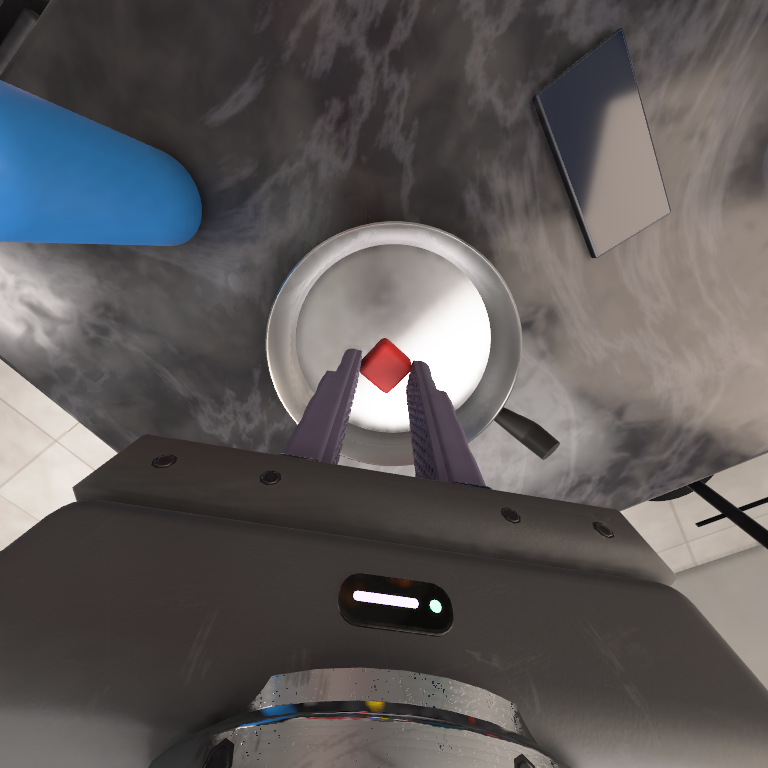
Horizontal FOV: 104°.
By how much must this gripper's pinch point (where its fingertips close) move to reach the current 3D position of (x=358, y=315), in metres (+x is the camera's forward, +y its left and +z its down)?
(0.075, 0.025, -0.056)

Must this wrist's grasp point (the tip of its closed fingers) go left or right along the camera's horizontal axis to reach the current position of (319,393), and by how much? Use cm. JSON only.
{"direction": "left", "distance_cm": 3.0}

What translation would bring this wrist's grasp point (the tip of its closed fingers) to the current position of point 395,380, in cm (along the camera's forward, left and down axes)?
(-0.5, -0.7, 0.7)

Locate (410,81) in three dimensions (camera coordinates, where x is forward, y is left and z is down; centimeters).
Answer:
(21.8, -1.9, -22.1)

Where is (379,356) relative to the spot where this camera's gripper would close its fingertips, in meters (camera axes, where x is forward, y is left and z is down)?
(-0.012, 0.003, -0.009)

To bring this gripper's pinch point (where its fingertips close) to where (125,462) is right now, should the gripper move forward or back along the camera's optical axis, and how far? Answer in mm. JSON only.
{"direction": "back", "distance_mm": 142}

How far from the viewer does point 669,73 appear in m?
0.213

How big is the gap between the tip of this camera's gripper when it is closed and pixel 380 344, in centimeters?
2.0

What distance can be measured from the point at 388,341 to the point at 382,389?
0.033 m

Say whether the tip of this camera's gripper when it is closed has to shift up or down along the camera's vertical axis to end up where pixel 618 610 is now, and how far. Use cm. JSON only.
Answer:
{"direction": "down", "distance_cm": 5.1}

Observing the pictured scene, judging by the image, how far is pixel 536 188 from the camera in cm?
24.3

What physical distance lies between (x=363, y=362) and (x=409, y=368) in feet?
0.103

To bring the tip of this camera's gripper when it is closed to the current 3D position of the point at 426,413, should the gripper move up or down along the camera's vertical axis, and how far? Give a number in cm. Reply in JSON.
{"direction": "down", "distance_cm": 2.3}

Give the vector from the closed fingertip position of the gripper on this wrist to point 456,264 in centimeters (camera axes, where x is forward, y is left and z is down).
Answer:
(5.2, -6.3, -9.5)

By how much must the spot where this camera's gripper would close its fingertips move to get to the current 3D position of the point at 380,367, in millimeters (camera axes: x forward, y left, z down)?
(-8, 3, -2)

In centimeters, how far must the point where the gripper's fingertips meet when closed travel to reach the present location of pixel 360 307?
9.8

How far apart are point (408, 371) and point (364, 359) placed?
0.032 m

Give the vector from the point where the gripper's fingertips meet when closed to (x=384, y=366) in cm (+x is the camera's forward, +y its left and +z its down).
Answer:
(-0.9, 0.0, -0.3)

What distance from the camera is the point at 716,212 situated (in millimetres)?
247

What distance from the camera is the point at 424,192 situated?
0.246 meters
